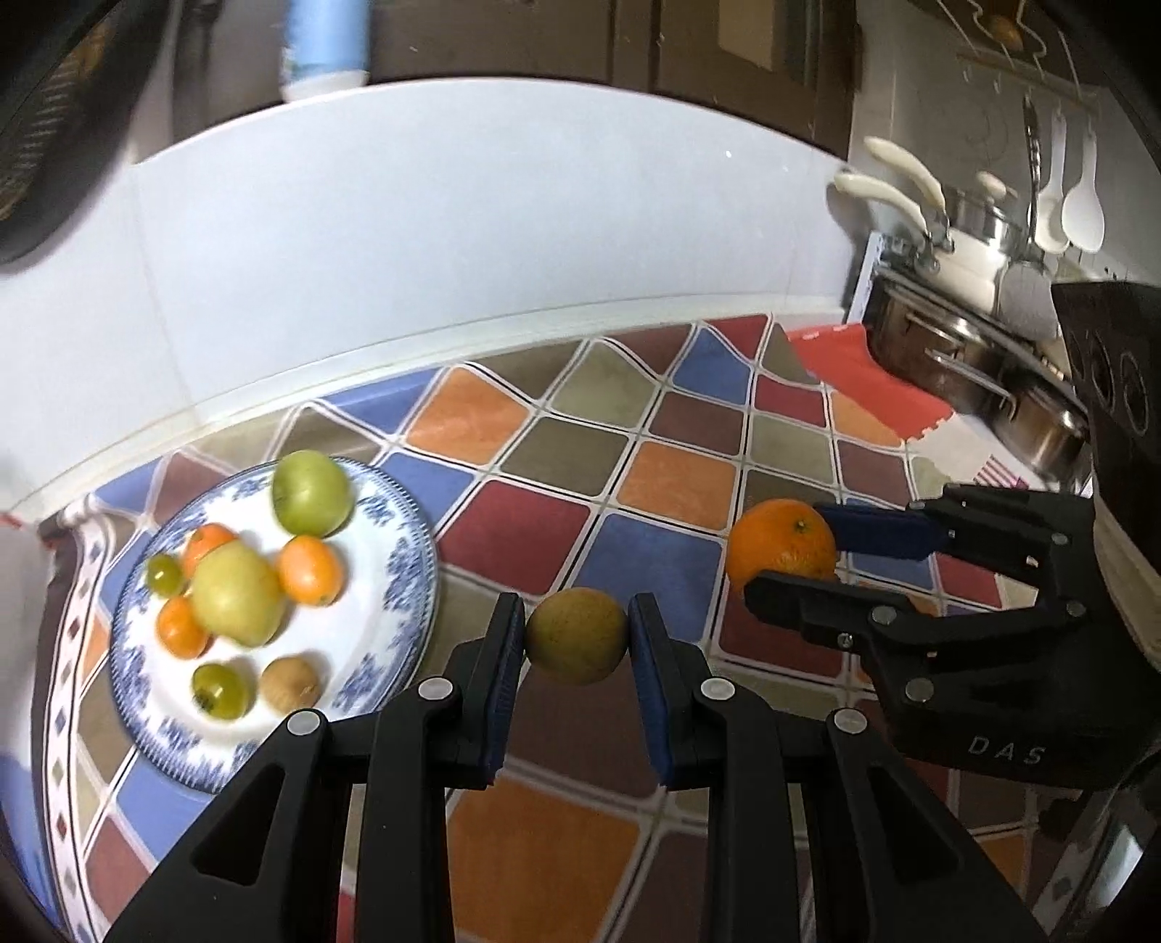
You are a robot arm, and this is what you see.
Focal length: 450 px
What depth would a depth sensor at the camera report for the checkered cloth? -> Approximately 27.7 centimeters.
Please identify which of the green apple near column 310, row 492 and the small yellow-brown fruit is nearest the camera. -> The small yellow-brown fruit.
In the real world, how wide is the small yellow-brown fruit? -> Approximately 2.7 centimeters.
How far off is the checkered cloth near column 653, row 478 from the yellow-green apple near column 235, row 594? -> Approximately 24.1 centimeters.
